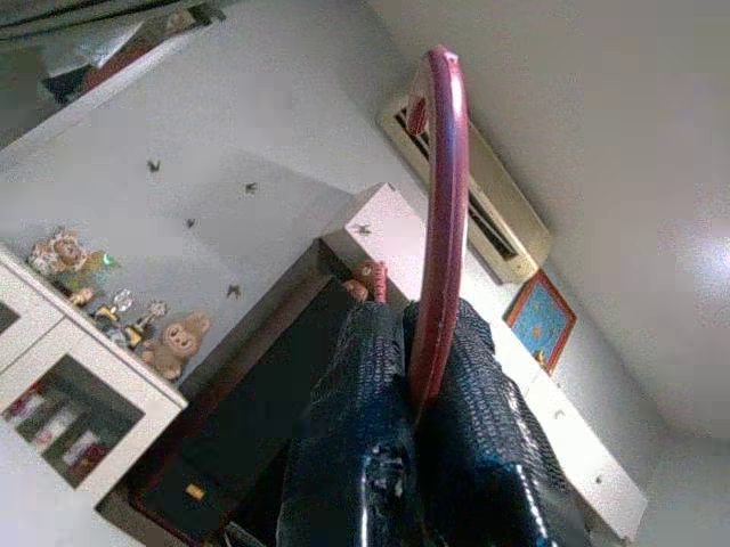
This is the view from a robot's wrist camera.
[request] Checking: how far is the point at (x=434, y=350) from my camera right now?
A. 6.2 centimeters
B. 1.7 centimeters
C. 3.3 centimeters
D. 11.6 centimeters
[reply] A
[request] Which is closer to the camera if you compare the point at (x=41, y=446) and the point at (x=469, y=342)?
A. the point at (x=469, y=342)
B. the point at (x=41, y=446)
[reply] A
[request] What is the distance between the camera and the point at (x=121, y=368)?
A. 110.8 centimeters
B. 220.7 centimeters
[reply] A
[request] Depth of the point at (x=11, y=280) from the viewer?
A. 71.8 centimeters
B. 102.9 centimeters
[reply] B
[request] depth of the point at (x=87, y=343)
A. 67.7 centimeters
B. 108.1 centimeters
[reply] B
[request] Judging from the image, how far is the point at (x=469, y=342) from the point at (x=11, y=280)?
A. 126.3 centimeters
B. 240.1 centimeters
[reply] A
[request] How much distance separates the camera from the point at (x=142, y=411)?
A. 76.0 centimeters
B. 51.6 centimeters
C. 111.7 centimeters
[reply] C
